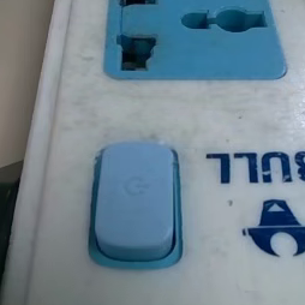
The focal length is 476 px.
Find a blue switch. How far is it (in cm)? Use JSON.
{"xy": [135, 204], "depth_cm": 6.5}
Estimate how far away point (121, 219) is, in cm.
6.4
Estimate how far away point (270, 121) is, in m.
0.08
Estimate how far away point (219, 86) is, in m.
0.08
